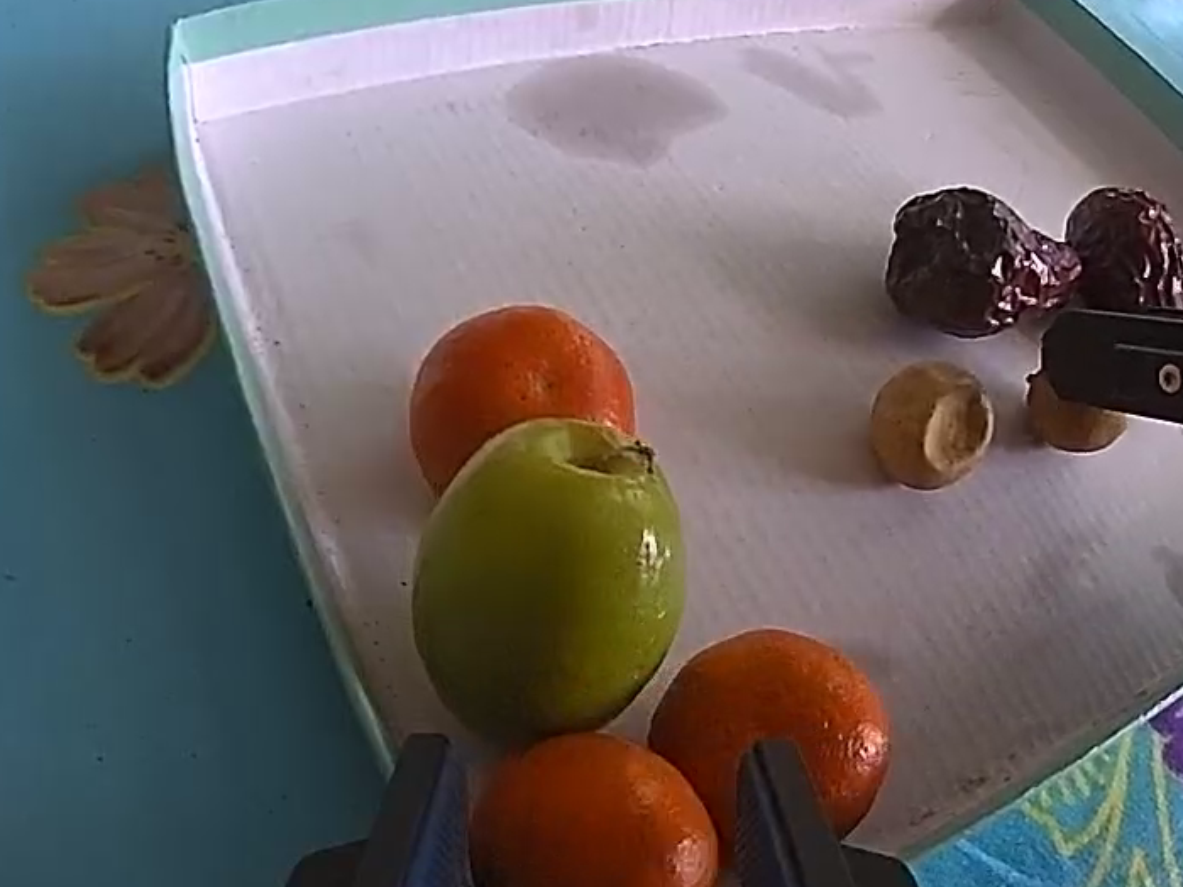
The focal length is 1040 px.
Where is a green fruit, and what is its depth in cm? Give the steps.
Location: (549, 578)
Opposite edges: (413, 583), (682, 583)
Size in the image = 682 - 413 = 269 px
Actual size ~ 3.8 cm
Depth = focal length * actual size / size in the image = 1040 * 3.8 / 269 = 14.7 cm
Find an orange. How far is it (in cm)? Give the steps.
Location: (520, 363)
Opposite edges: (409, 419), (617, 356)
Size in the image = sqrt((617 - 409)**2 + (419 - 356)**2) = 217 px
Actual size ~ 3.7 cm
Depth = focal length * actual size / size in the image = 1040 * 3.7 / 217 = 17.7 cm
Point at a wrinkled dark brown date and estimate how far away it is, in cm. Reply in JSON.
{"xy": [1122, 232], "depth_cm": 23.3}
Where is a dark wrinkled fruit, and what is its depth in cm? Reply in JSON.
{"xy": [972, 264], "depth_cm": 21.0}
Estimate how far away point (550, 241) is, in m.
0.234
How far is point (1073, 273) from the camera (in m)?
0.232
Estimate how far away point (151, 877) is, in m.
0.144
